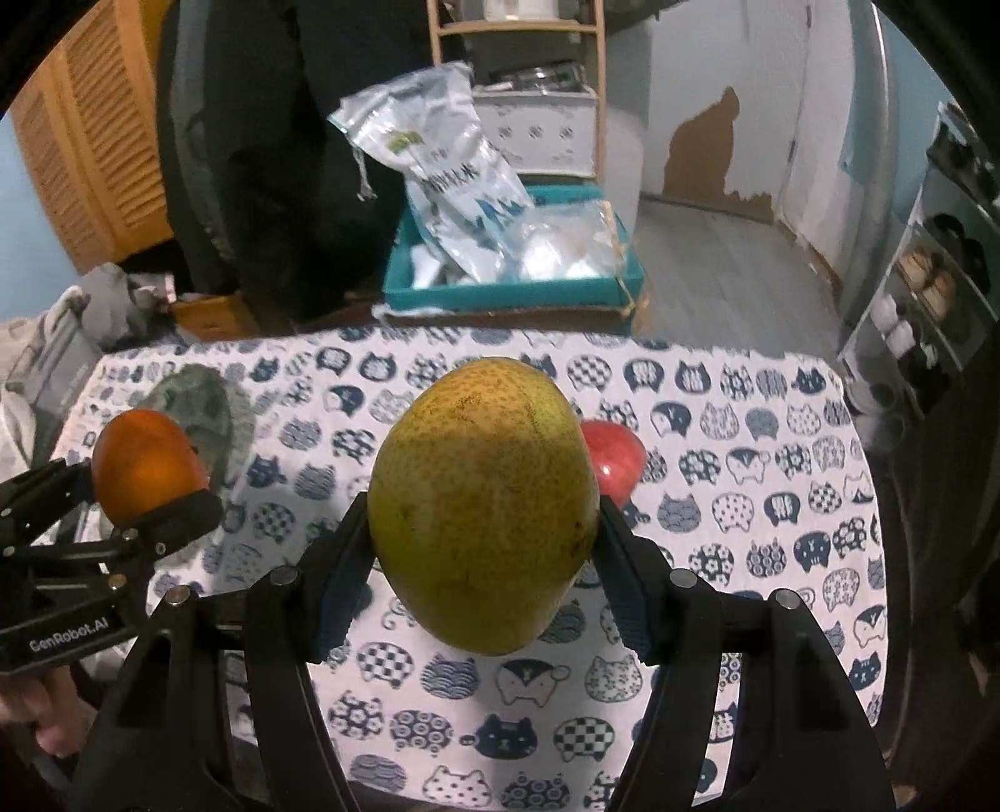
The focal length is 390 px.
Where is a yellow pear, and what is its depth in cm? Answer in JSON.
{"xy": [484, 497], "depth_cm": 7.9}
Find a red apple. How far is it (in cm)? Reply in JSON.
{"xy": [616, 449], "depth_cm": 24.7}
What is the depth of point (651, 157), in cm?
119.4
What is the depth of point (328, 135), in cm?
45.6
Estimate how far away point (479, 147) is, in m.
0.513
